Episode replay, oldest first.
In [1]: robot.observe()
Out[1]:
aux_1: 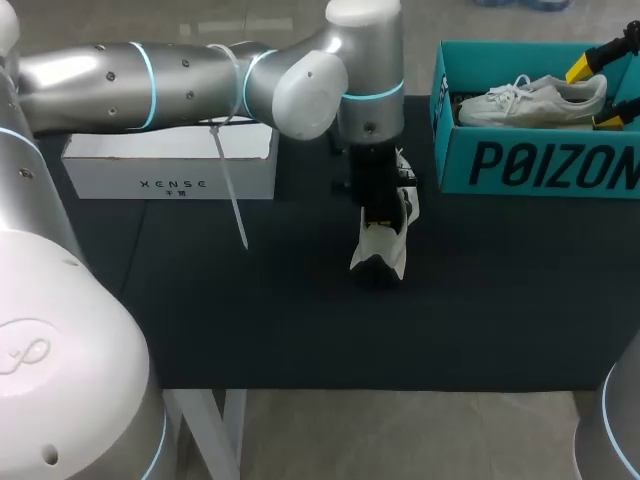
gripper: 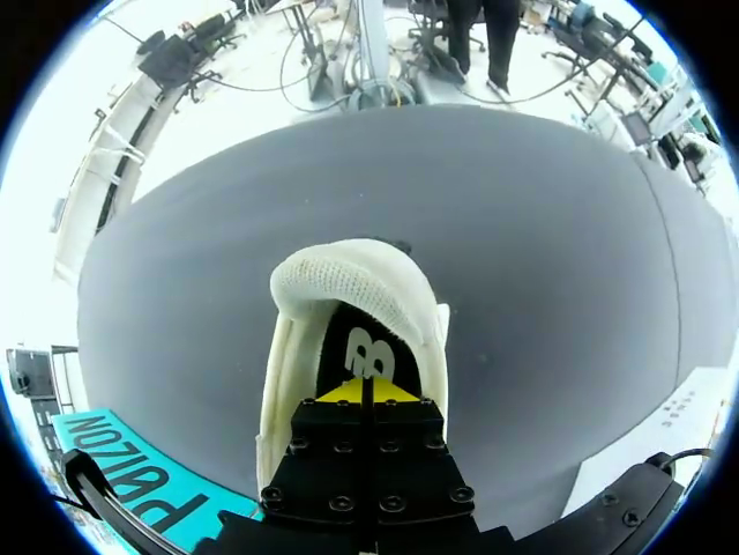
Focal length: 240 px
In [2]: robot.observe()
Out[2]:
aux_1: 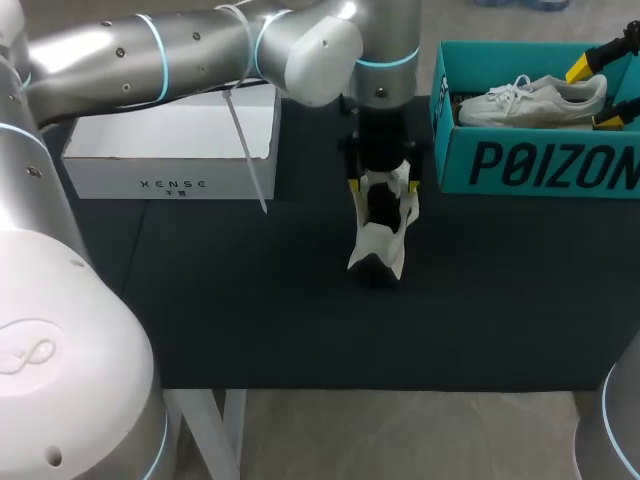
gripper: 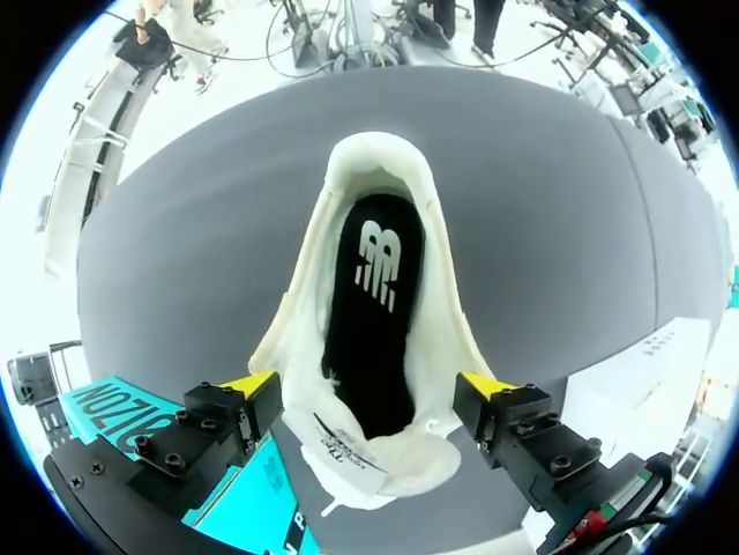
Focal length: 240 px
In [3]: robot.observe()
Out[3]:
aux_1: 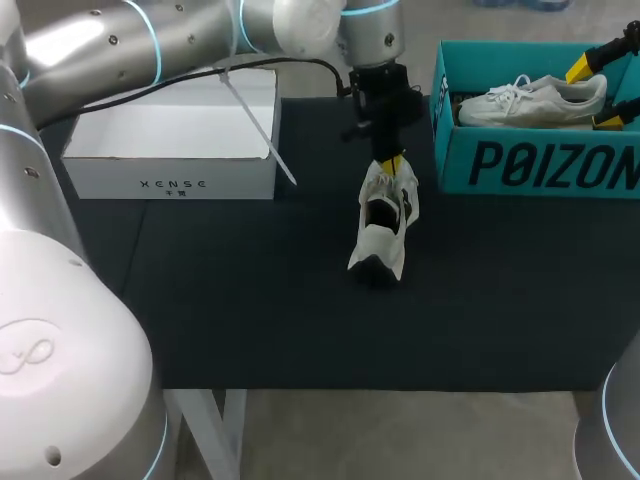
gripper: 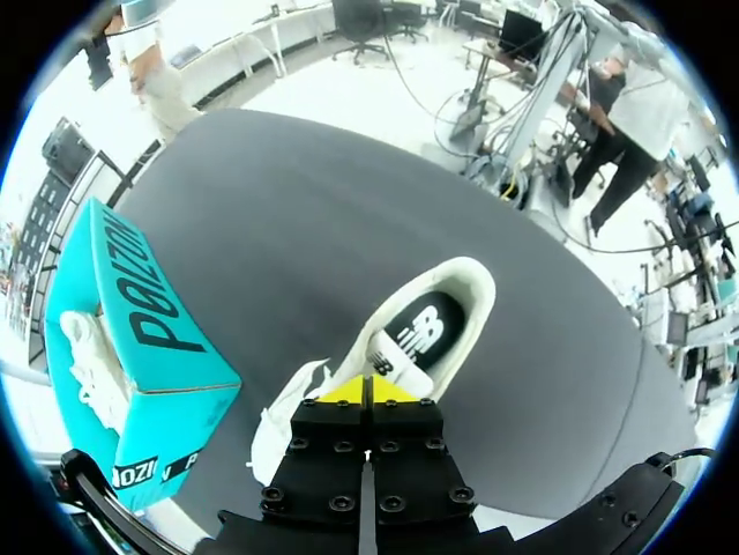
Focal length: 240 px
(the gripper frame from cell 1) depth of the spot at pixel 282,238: 19.1cm.
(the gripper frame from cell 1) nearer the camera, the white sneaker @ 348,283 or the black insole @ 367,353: The white sneaker.
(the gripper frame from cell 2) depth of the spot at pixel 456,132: 19.9cm.
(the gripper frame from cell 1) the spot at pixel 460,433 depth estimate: 14.9cm.
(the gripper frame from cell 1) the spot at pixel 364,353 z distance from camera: 13.0cm.
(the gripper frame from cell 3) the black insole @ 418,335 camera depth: 21.7cm.
